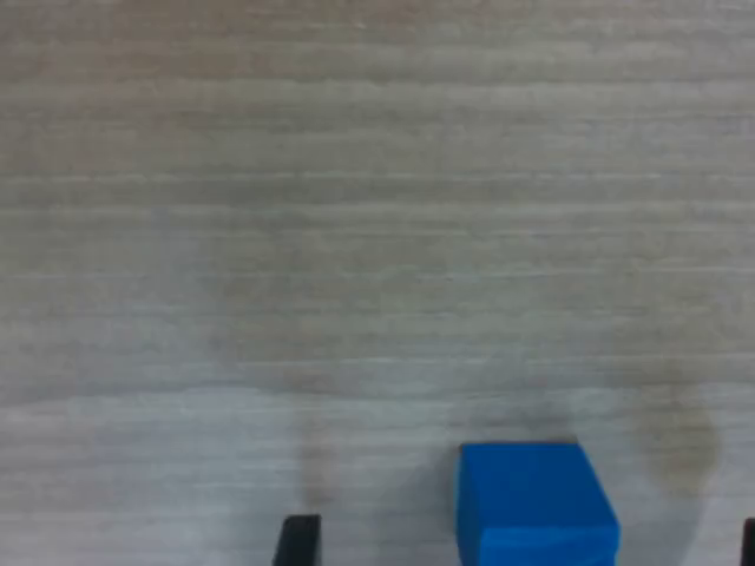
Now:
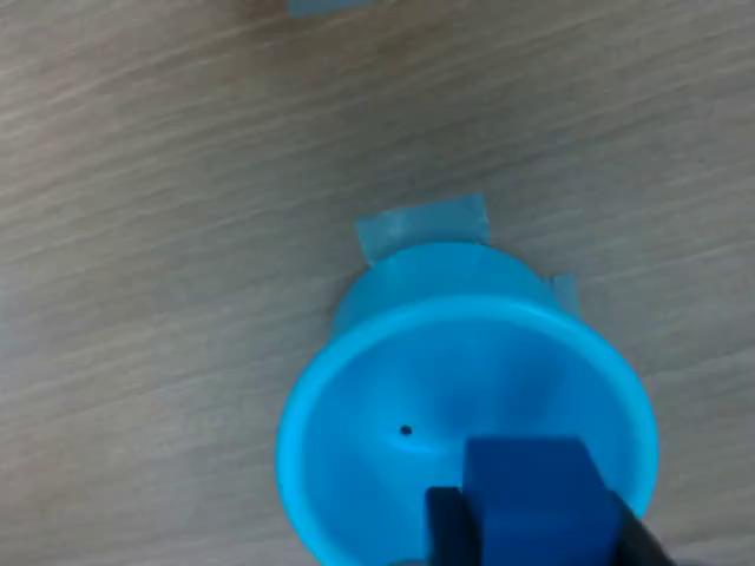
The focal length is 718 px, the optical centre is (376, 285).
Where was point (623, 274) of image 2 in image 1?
out of view
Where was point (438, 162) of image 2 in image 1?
out of view
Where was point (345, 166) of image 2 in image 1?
out of view
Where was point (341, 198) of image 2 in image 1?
out of view
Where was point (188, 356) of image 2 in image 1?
out of view
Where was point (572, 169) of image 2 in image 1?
out of view
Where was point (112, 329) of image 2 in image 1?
out of view
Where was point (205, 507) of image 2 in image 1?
out of view
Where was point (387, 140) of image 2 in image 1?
out of view
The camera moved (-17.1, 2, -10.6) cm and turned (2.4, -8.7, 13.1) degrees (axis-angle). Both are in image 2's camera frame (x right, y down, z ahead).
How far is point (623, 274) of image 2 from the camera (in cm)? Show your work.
In image 1: out of view, so can't triangulate
Estimated depth ≈ 24.8 cm
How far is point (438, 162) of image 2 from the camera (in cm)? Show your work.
In image 1: out of view, so can't triangulate
Estimated depth ≈ 23.6 cm
